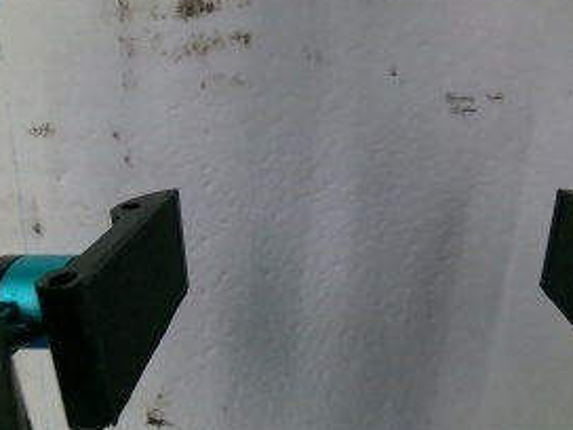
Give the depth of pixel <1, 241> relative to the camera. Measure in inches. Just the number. 6
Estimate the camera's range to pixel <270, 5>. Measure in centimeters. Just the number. 13
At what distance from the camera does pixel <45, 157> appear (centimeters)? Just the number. 15
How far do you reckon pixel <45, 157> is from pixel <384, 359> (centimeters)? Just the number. 13
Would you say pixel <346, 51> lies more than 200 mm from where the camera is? no
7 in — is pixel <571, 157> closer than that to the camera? yes
